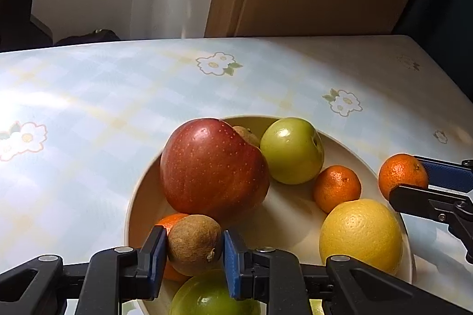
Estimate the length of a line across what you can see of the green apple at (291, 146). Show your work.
Physical span ≈ 4.9 cm
Endpoints: (279, 118), (306, 182)
Apparent span = √((306 − 279)² + (182 − 118)²) = 69 px
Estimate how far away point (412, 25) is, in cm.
48.1
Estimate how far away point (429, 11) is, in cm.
44.6
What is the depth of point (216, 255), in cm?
14.0
